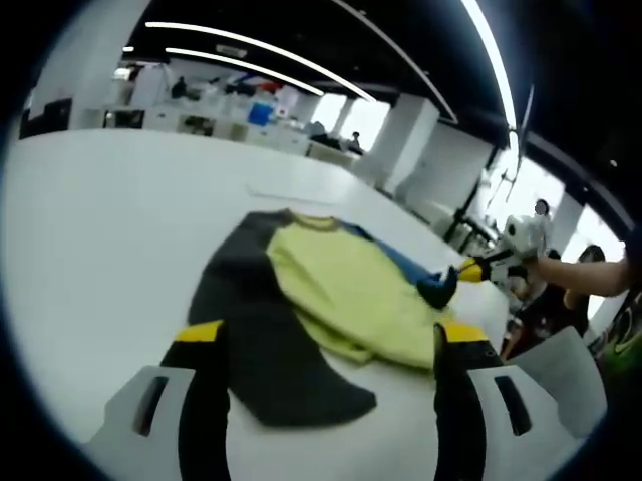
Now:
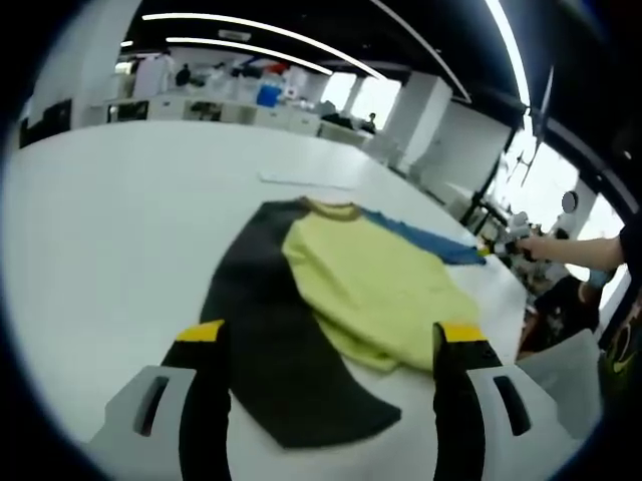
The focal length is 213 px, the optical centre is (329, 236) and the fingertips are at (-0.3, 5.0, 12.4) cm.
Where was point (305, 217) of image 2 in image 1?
[288, 227]
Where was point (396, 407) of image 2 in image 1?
[372, 393]
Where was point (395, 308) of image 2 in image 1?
[371, 308]
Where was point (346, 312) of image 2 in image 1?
[326, 309]
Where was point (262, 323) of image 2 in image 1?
[246, 315]
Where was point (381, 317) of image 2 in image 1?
[357, 314]
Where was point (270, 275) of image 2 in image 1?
[254, 275]
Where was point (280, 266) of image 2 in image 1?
[263, 267]
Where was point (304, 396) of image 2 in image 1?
[284, 379]
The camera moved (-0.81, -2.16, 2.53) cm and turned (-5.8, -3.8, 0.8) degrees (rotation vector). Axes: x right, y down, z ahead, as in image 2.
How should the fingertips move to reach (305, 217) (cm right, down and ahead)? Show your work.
Match in image 1: (288, 227)
Lens distortion: too large to triangulate
Estimated depth ≈ 35.8 cm
Right of the camera = (x − centre x) × depth / focal length = (305 − 329) × 35.8 / 213 = -4.0 cm
Down from the camera = (y − centre y) × depth / focal length = (217 − 236) × 35.8 / 213 = -3.2 cm
From the fingertips = (right, down, depth) − fingertips = (-4.0, -3.2, 35.8) − (-0.3, 5.0, 12.4) = (-3.7, -8.2, 23.4) cm
Between the fingers? no
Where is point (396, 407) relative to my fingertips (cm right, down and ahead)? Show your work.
Match in image 1: (372, 393)
Lens distortion: too large to triangulate
Estimated depth ≈ 13.8 cm
Right of the camera ≈ 6.0 cm
Down from the camera ≈ 15.3 cm
From the fingertips = (right, down, depth) − fingertips = (6.0, 15.3, 13.8) − (-0.3, 5.0, 12.4) = (6.3, 10.3, 1.4) cm
Between the fingers? no
